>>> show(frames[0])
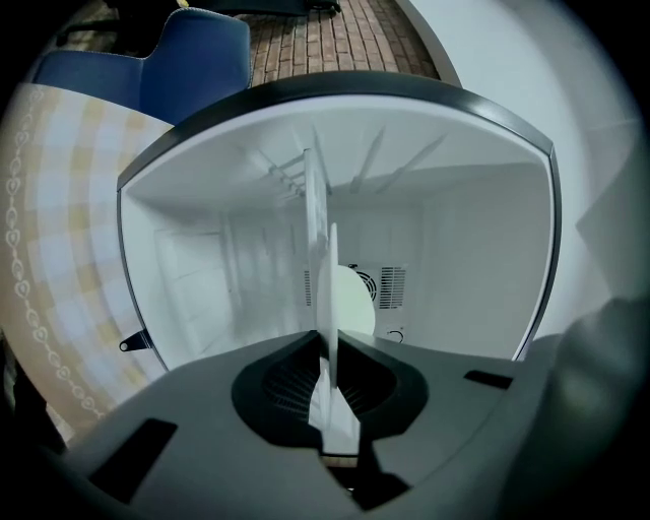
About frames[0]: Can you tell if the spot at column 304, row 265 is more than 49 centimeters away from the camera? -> Nope
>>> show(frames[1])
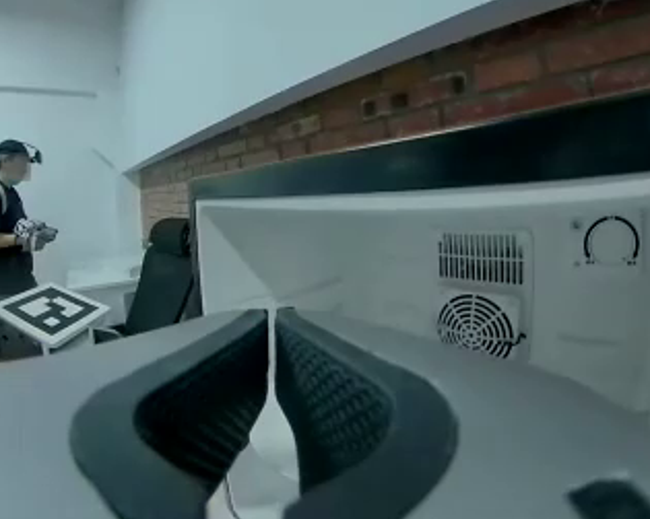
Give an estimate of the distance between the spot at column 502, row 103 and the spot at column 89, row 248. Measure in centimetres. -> About 281.0 centimeters
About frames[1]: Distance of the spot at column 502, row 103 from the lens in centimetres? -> About 42.4 centimeters
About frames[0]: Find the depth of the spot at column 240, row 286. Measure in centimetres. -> About 30.1 centimeters
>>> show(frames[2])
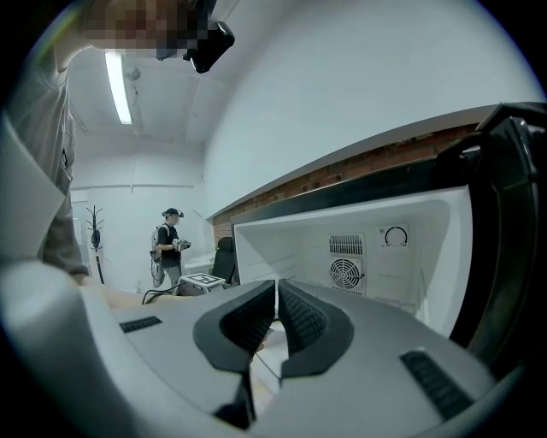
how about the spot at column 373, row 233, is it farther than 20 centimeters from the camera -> Yep
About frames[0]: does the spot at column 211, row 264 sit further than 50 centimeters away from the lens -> Nope
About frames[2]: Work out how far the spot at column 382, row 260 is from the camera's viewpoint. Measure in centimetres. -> About 22.6 centimeters
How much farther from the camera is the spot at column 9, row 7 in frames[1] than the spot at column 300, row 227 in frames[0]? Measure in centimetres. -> 90.7 centimeters
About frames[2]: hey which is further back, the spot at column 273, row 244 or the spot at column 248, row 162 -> The spot at column 248, row 162
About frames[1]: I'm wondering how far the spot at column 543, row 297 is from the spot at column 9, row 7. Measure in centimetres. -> About 344.9 centimeters
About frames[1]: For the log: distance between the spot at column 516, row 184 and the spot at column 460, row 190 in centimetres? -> About 1.9 centimeters
